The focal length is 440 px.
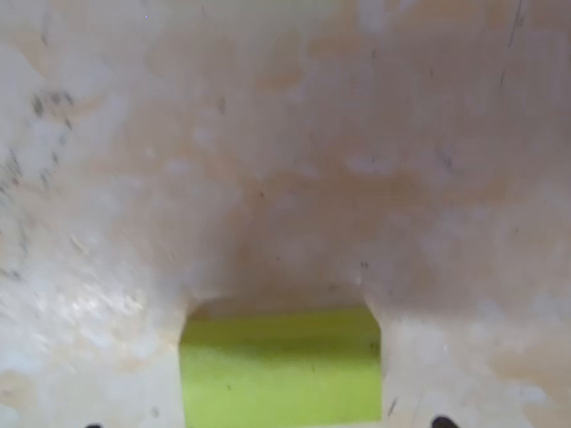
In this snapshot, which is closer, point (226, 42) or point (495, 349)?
point (226, 42)

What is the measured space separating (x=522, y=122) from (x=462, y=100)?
0.020m

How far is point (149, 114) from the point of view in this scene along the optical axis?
126 mm

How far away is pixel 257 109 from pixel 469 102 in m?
0.063

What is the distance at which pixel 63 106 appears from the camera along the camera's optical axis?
12.3cm

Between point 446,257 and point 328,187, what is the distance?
0.147 ft

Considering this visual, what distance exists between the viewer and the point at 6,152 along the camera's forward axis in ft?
0.407

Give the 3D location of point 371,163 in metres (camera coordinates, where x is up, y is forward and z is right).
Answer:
(0.014, 0.135, 0.026)

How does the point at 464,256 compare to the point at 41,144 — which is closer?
the point at 41,144

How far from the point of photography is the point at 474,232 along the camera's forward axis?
143 millimetres

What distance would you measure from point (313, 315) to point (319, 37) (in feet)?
0.260

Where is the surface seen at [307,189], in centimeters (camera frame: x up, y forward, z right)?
(0.7, 13.4, 0.7)

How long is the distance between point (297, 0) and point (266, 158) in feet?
0.139

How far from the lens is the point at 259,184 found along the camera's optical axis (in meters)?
0.133

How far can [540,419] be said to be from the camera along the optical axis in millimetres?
162

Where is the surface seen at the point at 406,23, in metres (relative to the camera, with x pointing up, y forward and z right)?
(0.051, 0.127, 0.034)

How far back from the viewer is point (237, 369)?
13.1 cm

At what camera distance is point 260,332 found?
5.25 inches

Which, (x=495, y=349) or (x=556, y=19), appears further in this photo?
(x=495, y=349)

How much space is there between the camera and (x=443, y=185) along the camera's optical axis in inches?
5.45

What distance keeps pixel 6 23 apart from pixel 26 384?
0.346ft
